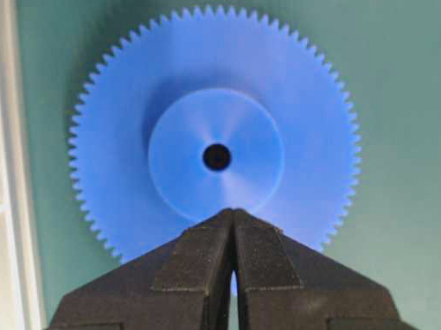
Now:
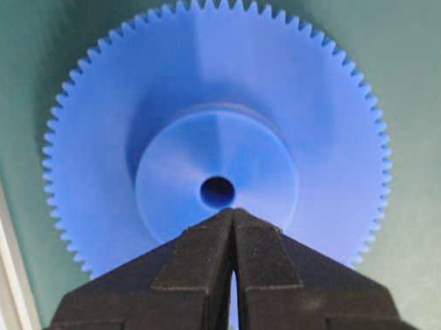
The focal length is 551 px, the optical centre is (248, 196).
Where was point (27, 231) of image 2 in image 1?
[46, 205]
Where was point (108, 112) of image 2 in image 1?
[128, 93]
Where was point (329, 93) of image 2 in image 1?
[308, 83]
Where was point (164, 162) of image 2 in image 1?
[173, 132]
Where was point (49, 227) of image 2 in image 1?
[66, 201]
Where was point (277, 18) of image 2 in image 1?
[267, 22]
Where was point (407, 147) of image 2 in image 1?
[374, 138]
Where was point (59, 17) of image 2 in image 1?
[93, 22]
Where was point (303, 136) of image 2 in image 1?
[288, 117]
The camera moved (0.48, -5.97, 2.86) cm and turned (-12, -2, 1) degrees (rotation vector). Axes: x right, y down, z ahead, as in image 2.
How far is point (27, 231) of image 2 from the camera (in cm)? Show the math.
Match in image 1: (46, 205)
Lens distortion: small
Corrected for the turn = (46, 205) rotated by (12, 2, -1) degrees = (63, 92)
Shift in y = 92 - 231 = -139 px
Pixels from centre = 92 - 196 = -104 px
Depth = (focal length * move down - pixels from centre * move ahead) / shift = (551 * (-5.97) - (-104) * 2.86) / (-139) = (-3289.47 - (-297.44)) / (-139) = -2992.03 / (-139) = 21.5 cm
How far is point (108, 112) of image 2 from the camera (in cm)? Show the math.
Match in image 1: (128, 93)
Lens distortion: small
Corrected for the turn = (128, 93) rotated by (12, 2, -1) degrees = (138, -30)
Shift in y = -30 - 112 = -142 px
Pixels from centre = -30 - 196 = -226 px
Depth = (focal length * move down - pixels from centre * move ahead) / shift = (551 * (-5.97) - (-226) * 2.86) / (-142) = (-3289.47 - (-646.36)) / (-142) = -2643.11 / (-142) = 18.6 cm
